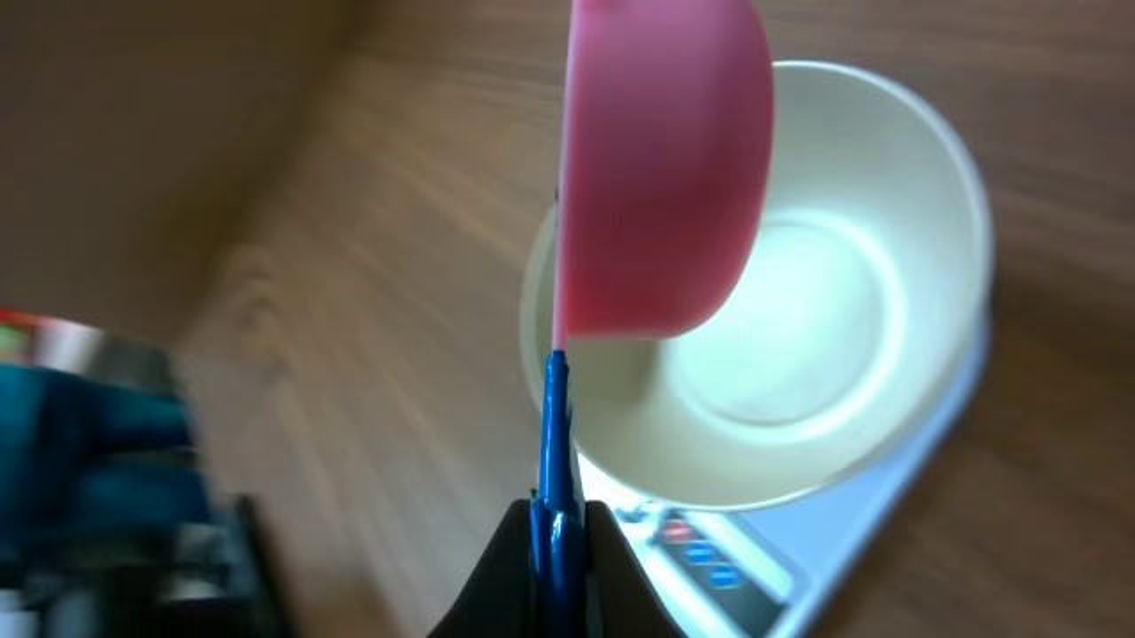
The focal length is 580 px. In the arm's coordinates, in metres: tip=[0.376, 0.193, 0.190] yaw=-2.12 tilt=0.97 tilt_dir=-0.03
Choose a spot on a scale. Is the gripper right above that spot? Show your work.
Scale: at (747, 567)
Spot straight below the gripper: (821, 537)
Error right in the image: about -0.033 m
Error up in the image: about -0.012 m
Image right, in the arm's axes = (cos(yaw), sin(yaw)) = (cos(-2.12), sin(-2.12)) = (-0.522, -0.853)
Image up, in the arm's axes = (-sin(yaw), cos(yaw)) = (0.853, -0.522)
Move = error right * image right + error up * image up = -0.033 * (-0.522, -0.853) + (-0.012) * (0.853, -0.522) = (0.007, 0.034) m
Target = tip + move = (0.376, 0.193) + (0.007, 0.034) = (0.383, 0.227) m
Distance to move = sqrt(0.007^2 + 0.034^2) = 0.035 m
Lined up (within 0.02 m)? 0.035 >= 0.02, so no
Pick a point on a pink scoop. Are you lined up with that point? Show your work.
Pink scoop: at (632, 112)
Spot straight below the gripper: (821, 537)
Error right in the image: about 0.026 m, ignoring height (the point only appears left of the landing spot because of the viewpoint)
Error up in the image: about 0.061 m
Image right, in the arm's axes = (cos(yaw), sin(yaw)) = (cos(-2.12), sin(-2.12)) = (-0.522, -0.853)
Image up, in the arm's axes = (-sin(yaw), cos(yaw)) = (0.853, -0.522)
Move = error right * image right + error up * image up = 0.026 * (-0.522, -0.853) + 0.061 * (0.853, -0.522) = (0.038, -0.054) m
Target = tip + move = (0.376, 0.193) + (0.038, -0.054) = (0.414, 0.139) m
Distance to move = sqrt(0.038^2 + (-0.054)^2) = 0.066 m
Lined up (within 0.02 m)? 0.066 >= 0.02, so no
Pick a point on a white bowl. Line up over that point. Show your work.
White bowl: at (735, 413)
Spot straight below the gripper: (821, 537)
Error right in the image: about -0.025 m
Error up in the image: about 0.051 m
Image right, in the arm's axes = (cos(yaw), sin(yaw)) = (cos(-2.12), sin(-2.12)) = (-0.522, -0.853)
Image up, in the arm's axes = (-sin(yaw), cos(yaw)) = (0.853, -0.522)
Move = error right * image right + error up * image up = -0.025 * (-0.522, -0.853) + 0.051 * (0.853, -0.522) = (0.057, -0.005) m
Target = tip + move = (0.376, 0.193) + (0.057, -0.005) = (0.433, 0.188) m
Distance to move = sqrt(0.057^2 + (-0.005)^2) = 0.057 m
Lined up already (within 0.02 m)? 0.057 >= 0.02, so no
